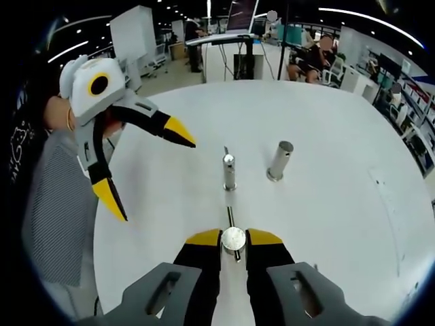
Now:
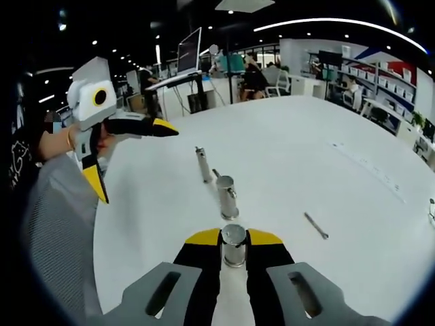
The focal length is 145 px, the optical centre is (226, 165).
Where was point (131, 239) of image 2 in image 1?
[132, 232]
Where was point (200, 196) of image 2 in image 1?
[215, 206]
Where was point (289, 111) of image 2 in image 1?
[342, 113]
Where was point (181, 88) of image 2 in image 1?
[227, 47]
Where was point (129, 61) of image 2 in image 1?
[176, 11]
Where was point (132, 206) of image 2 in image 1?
[139, 192]
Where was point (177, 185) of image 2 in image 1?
[192, 181]
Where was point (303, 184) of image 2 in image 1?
[330, 227]
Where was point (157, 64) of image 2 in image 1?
[206, 17]
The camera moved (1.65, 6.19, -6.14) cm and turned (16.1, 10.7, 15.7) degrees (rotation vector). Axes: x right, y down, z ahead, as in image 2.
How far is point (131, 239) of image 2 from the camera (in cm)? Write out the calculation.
Match in image 1: (132, 232)
Lens distortion: too large to triangulate
Depth by eye ≈ 16.0 cm
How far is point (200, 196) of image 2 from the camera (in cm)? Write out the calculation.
Match in image 1: (215, 206)
Lens distortion: small
Without the rotation = (215, 206) rotated by (-16.1, -10.7, -15.7) degrees = (204, 263)
Disparity in y = 263 - 196 = 67 px
Pixels from centre = 263 - 165 = 98 px
Depth = (focal length * move down - pixels from centre * move ahead) / disparity = (145 * 6.19 - 98 * (-6.14)) / 67 = (897.55 - (-601.72)) / 67 = 1499.27 / 67 = 22.4 cm
